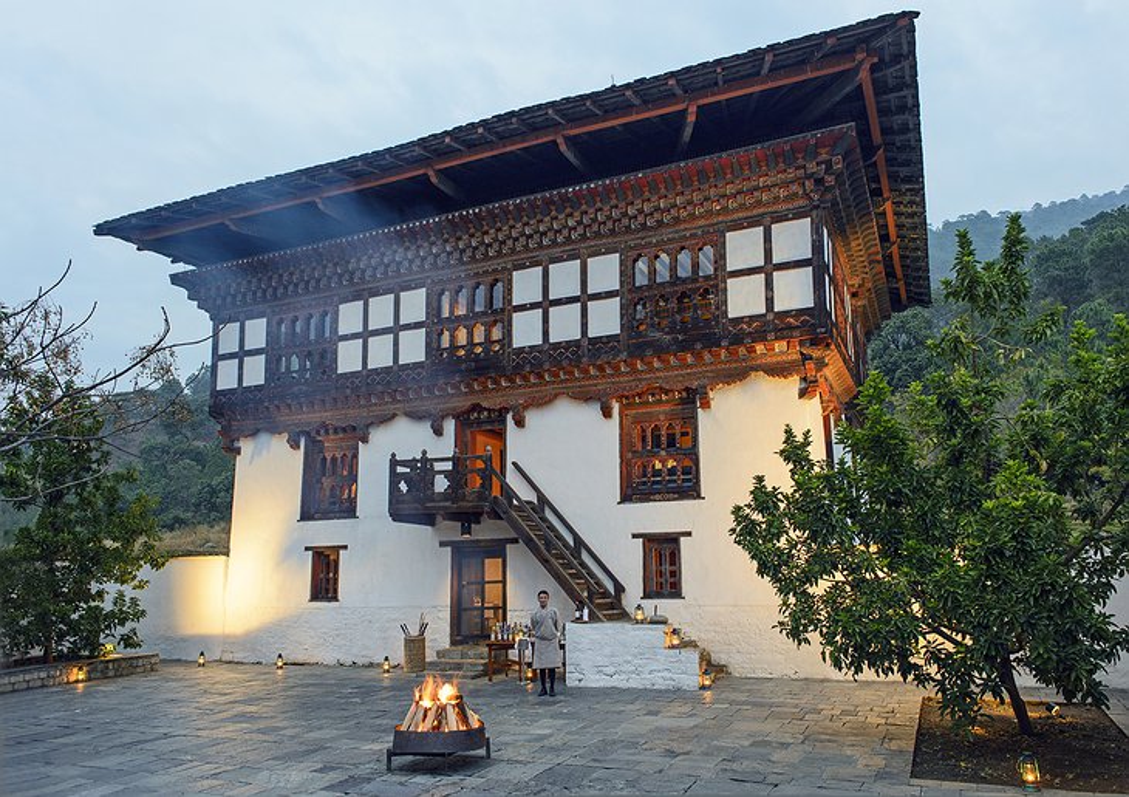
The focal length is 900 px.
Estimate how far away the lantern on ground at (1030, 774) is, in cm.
772.7
